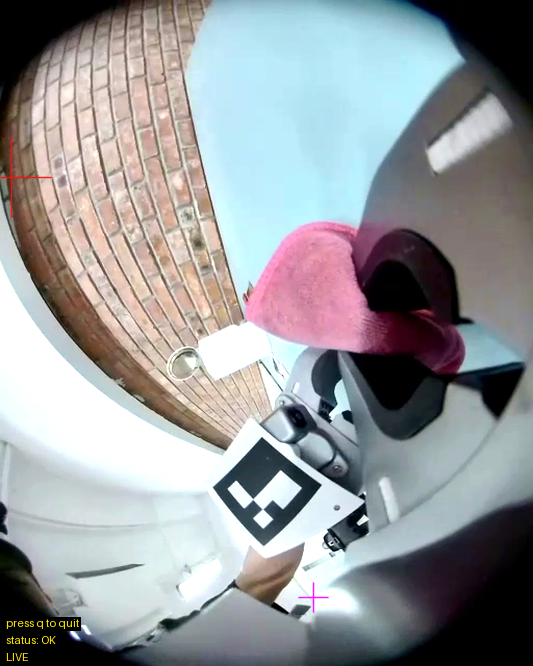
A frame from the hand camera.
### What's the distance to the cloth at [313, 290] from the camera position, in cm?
8.6 centimeters.

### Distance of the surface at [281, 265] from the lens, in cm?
9.8 centimeters.

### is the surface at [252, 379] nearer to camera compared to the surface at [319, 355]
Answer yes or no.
No.

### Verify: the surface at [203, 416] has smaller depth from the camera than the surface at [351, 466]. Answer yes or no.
No.

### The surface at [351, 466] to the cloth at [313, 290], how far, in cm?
11.9 centimeters.

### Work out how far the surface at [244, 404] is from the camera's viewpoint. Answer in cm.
116.6 centimeters.

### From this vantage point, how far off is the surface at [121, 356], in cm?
53.0 centimeters.

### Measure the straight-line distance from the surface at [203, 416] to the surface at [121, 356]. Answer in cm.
73.3 centimeters.

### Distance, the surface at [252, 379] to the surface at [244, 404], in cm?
30.1 centimeters.

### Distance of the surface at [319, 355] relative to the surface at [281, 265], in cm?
9.2 centimeters.

